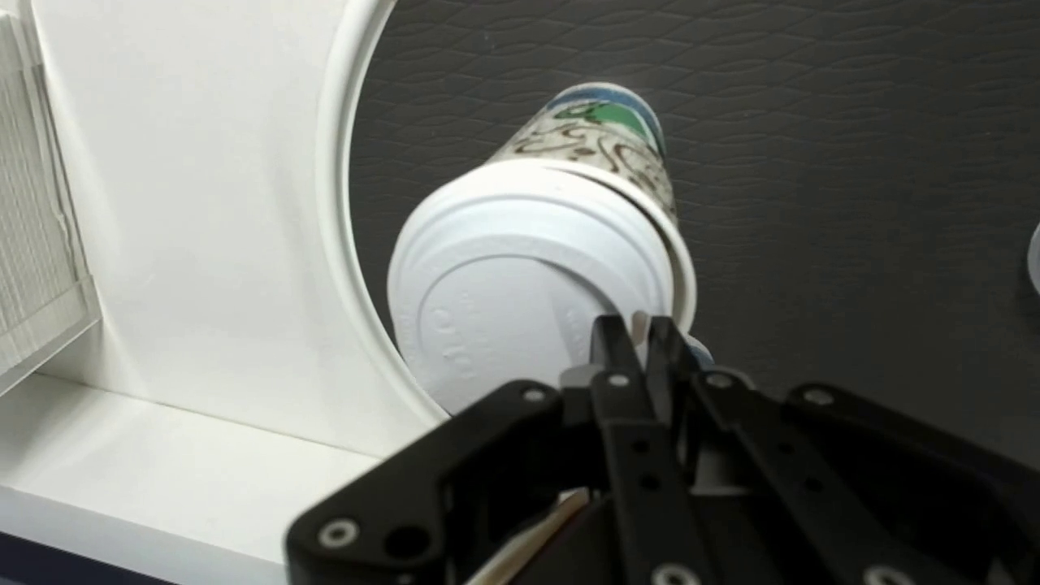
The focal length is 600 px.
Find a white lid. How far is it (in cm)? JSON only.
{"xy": [529, 253], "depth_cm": 16.2}
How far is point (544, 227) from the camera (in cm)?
16.0
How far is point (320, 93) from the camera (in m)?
0.288
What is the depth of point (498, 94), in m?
0.273
